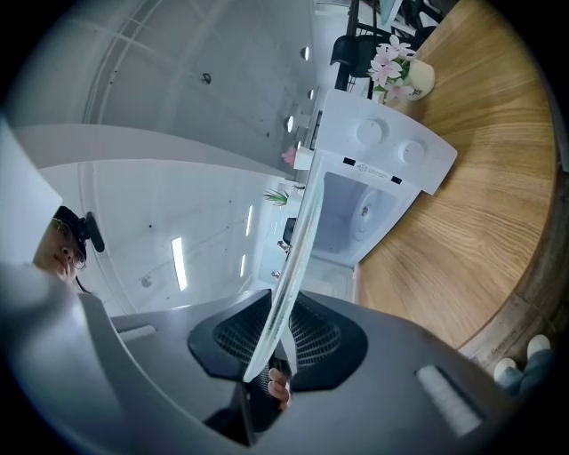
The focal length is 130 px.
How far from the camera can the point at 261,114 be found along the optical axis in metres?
2.916

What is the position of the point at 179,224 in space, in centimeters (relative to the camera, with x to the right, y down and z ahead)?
(-233.8, -3.2, 257.6)

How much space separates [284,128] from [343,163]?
5.182 m

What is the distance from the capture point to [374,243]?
0.335 metres

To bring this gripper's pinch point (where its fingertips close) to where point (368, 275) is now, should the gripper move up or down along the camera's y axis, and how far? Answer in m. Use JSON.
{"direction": "down", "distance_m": 0.095}

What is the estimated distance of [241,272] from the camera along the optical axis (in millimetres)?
5800

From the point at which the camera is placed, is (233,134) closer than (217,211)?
Yes

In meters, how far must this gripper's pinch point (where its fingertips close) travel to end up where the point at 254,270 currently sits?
6.577

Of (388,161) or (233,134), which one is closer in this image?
(388,161)

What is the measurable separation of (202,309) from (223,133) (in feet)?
9.648

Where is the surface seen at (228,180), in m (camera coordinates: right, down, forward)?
(-1.599, -1.312, 3.668)

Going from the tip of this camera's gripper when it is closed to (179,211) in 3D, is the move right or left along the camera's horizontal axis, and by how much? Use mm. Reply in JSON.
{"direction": "left", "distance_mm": 2258}

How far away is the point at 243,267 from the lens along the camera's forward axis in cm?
581.3

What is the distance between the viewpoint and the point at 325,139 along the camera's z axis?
18.5 centimetres

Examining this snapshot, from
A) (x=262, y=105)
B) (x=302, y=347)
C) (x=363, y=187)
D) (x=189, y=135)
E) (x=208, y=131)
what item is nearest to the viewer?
(x=302, y=347)

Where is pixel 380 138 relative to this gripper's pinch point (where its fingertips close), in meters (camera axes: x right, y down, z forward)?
(0.141, -0.175, 0.038)

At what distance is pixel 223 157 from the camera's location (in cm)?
161.5

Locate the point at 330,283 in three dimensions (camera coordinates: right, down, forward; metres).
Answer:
(0.148, 0.186, 0.399)

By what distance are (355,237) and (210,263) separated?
14.903ft

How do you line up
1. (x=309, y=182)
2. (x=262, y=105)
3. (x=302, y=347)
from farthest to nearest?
(x=262, y=105) > (x=309, y=182) > (x=302, y=347)

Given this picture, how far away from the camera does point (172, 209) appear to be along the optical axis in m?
2.297

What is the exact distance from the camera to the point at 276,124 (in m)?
3.741

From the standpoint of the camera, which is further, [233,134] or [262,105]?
[262,105]

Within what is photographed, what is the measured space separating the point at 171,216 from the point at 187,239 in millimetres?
781

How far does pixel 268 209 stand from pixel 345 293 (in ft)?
17.114

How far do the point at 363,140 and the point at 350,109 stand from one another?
4.8cm

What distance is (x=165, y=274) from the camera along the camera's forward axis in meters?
2.442
